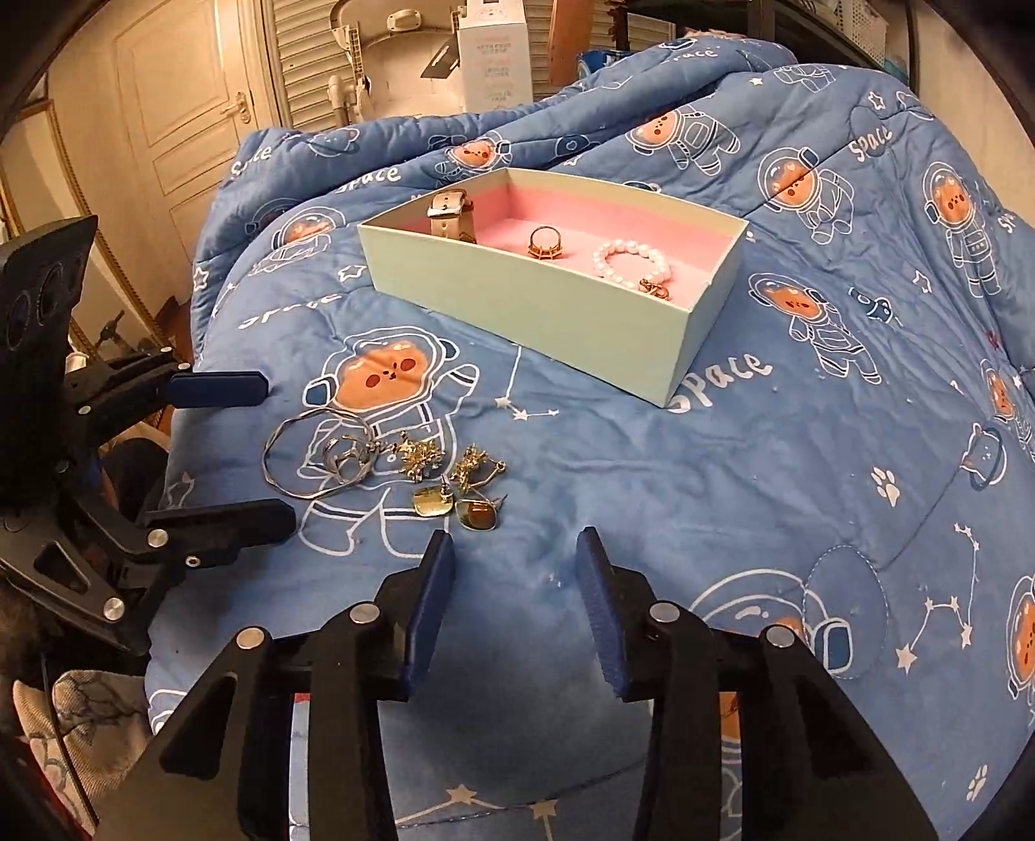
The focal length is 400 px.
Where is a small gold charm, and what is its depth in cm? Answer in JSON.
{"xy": [433, 501], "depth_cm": 13.3}
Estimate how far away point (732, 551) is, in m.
0.117
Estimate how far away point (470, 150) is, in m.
0.344
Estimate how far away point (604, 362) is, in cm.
16.1
